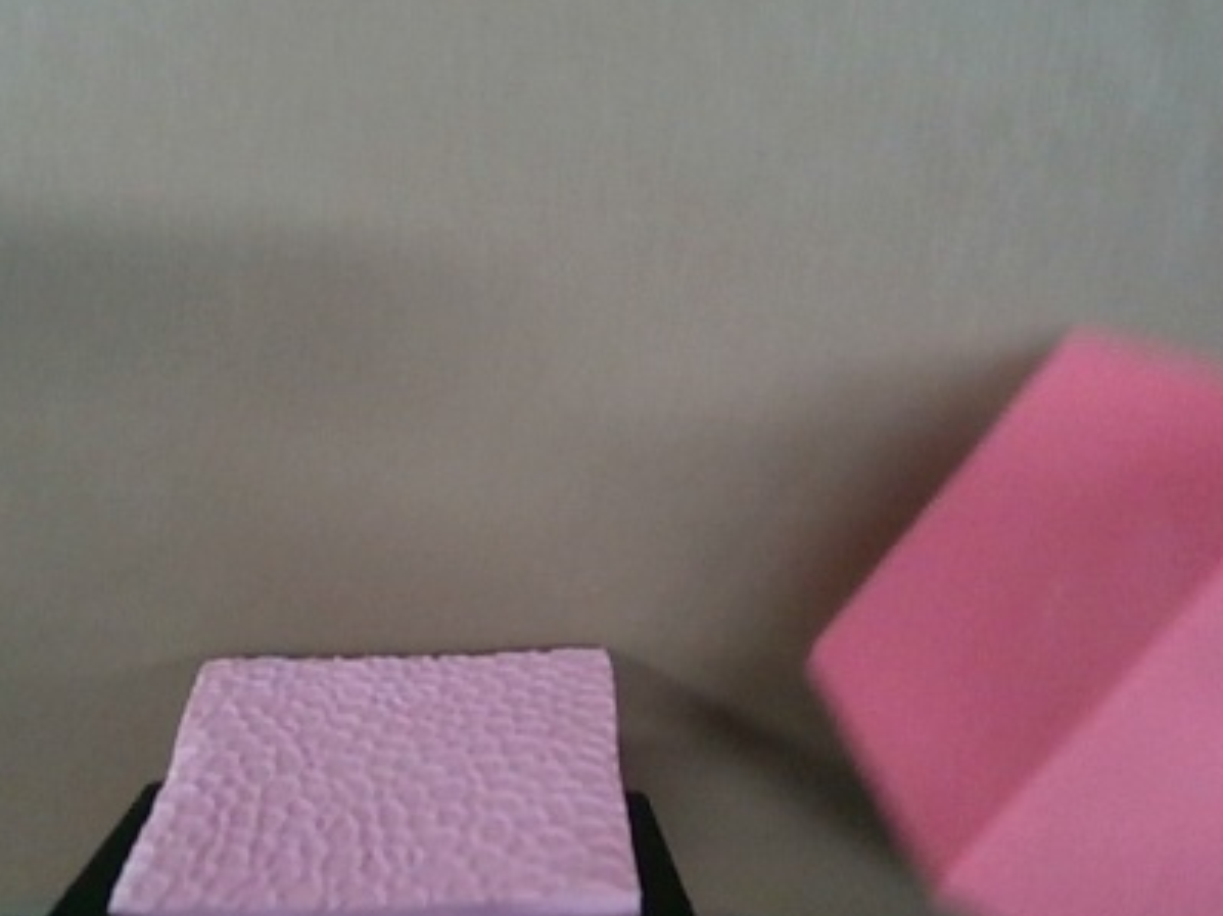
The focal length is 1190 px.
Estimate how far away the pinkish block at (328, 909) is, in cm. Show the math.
Real span ≈ 5.5 cm
Opposite edges: (111, 915), (635, 901)
Span in pixels = √((635 - 111)² + (915 - 901)²) = 524 px
Distance = focal length · real span / span in pixels = 1190 · 5.5 / 524 = 12.5 cm
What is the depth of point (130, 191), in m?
0.160
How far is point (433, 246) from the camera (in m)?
0.160
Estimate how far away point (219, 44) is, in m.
0.155
